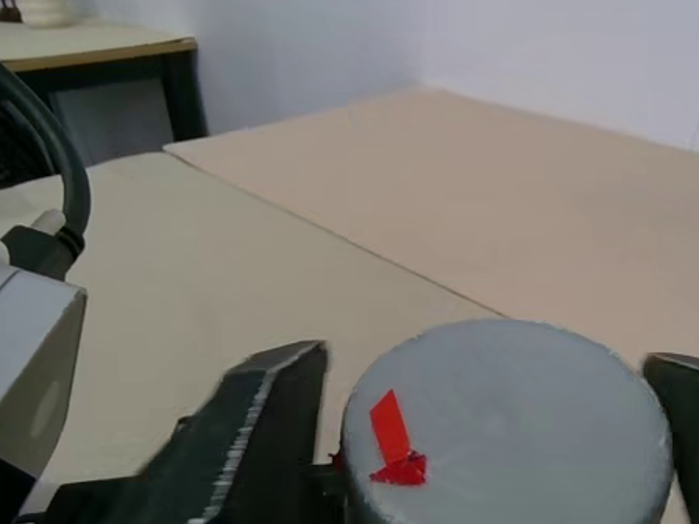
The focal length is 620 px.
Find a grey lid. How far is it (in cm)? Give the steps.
Pixel: (543, 439)
Edge pixels: (347, 462), (670, 462)
Size in pixels = 670 − 347 = 323 px
True size ≈ 4.2 cm
Distance from the camera = focal length × true size / size in pixels = 620 × 4.2 / 323 = 8.1 cm
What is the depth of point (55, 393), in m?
0.099
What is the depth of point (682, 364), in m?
0.089
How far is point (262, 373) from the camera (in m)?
0.079
